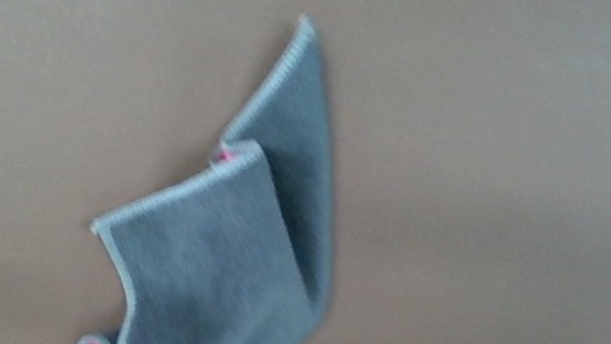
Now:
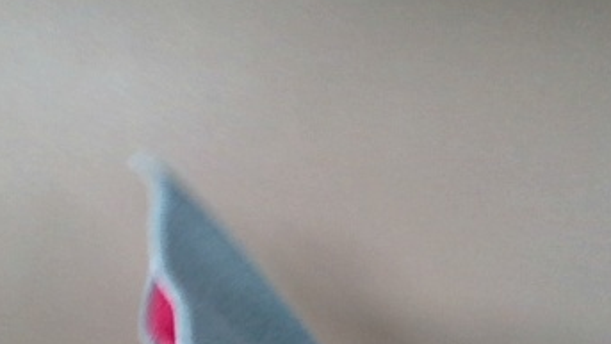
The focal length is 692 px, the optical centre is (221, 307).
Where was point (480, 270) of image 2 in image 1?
[30, 58]
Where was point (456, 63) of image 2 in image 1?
out of view
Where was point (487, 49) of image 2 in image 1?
out of view
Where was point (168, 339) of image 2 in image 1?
moved
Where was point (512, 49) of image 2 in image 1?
out of view
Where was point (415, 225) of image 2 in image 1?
out of view
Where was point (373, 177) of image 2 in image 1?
out of view
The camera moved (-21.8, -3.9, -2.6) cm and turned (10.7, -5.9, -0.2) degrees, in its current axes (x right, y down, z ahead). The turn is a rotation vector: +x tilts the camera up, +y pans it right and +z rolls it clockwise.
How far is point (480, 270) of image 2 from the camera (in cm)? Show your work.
In image 1: (30, 58)
Lens distortion: small
Without the rotation = (30, 58) rotated by (-10.7, 5.9, 0.2) degrees = (113, 200)
Disparity in x = 113 - 480 = -367 px
Pixels from centre = 113 - 221 = -108 px
Depth = (focal length · move right - pixels from centre · move ahead) / disparity = (692 · (-21.8) - (-108) · (-2.6)) / (-367) = (-15085.6 - 280.8) / (-367) = -15366.4 / (-367) = 41.9 cm
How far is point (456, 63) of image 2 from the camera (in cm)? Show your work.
In image 1: out of view, so can't triangulate
Depth by eye ≈ 40.2 cm
